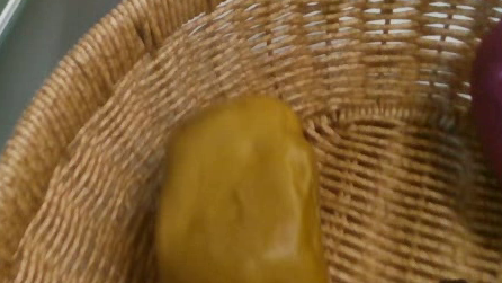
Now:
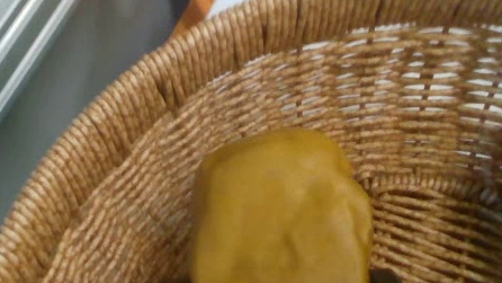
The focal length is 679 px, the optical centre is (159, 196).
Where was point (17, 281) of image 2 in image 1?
[13, 213]
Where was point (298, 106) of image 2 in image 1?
[269, 45]
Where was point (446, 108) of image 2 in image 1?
[405, 41]
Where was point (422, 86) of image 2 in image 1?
[383, 21]
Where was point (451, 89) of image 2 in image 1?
[410, 23]
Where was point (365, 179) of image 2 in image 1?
[333, 112]
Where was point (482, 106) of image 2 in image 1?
[438, 38]
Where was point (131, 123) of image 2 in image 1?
[112, 64]
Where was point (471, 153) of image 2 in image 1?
[429, 83]
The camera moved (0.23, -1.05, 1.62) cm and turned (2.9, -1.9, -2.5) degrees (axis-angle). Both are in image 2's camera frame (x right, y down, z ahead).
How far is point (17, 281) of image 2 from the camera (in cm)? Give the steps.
In image 1: (13, 213)
Lens distortion: small
Without the rotation = (13, 213) rotated by (-2.9, 1.9, 2.5) degrees = (35, 241)
Shift in y = 241 - 281 = -40 px
Pixels from centre = 241 - 196 = 45 px
Depth = (focal length * move down - pixels from centre * move ahead) / shift = (679 * (-1.05) - 45 * 1.62) / (-40) = (-712.95 - 72.9) / (-40) = -785.85 / (-40) = 19.6 cm
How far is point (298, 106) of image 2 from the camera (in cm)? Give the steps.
In image 1: (269, 45)
Lens distortion: small
Without the rotation = (269, 45) rotated by (-2.9, 1.9, 2.5) degrees = (297, 85)
Shift in y = 85 - 106 = -21 px
Pixels from centre = 85 - 196 = -111 px
Depth = (focal length * move down - pixels from centre * move ahead) / shift = (679 * (-1.05) - (-111) * 1.62) / (-21) = (-712.95 - (-179.82)) / (-21) = -533.13 / (-21) = 25.4 cm
